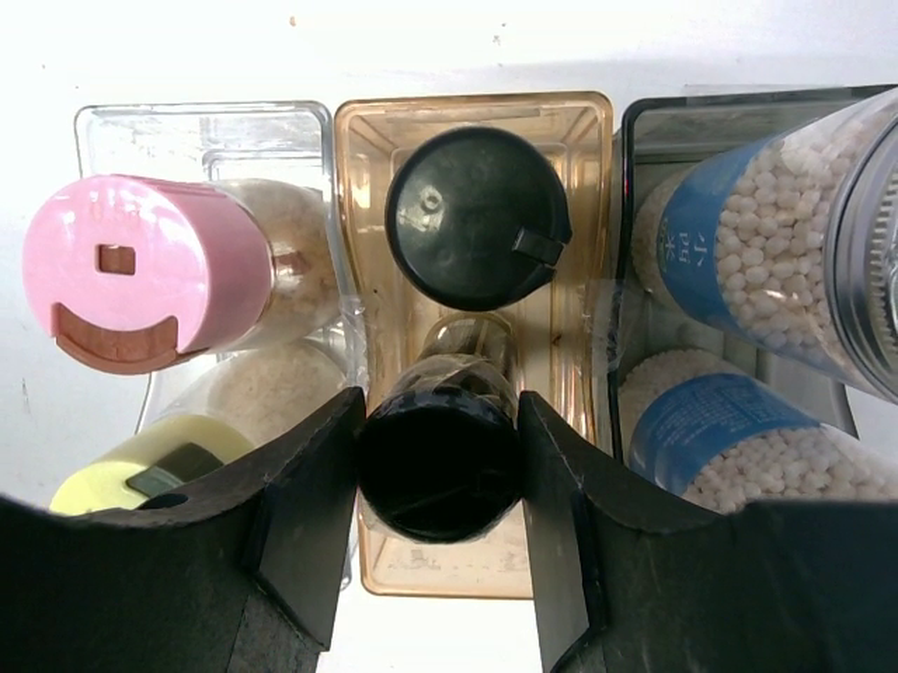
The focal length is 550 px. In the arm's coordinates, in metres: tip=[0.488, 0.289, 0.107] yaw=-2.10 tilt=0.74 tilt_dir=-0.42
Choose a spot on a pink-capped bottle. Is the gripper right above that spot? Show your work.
Pink-capped bottle: pixel (150, 274)
Going straight down, the gripper lands at: (440, 401)
Gap right in the image ≈ -0.062 m
Gap up in the image ≈ 0.035 m
Image right, in the arm's axes = (cos(yaw), sin(yaw)) = (cos(-2.10), sin(-2.10)) = (-0.505, -0.863)
Image up, in the arm's axes = (-sin(yaw), cos(yaw)) = (0.863, -0.505)
Move = gap right · image right + gap up · image up = -0.062 · (-0.505, -0.863) + 0.035 · (0.863, -0.505) = (0.062, 0.036) m
Goal = tip + move = (0.488, 0.289) + (0.062, 0.036) = (0.550, 0.325) m
Distance to move = √(0.062² + 0.036²) = 0.072 m
Lined up (within 0.02 m)? 0.072 ≥ 0.02, so no
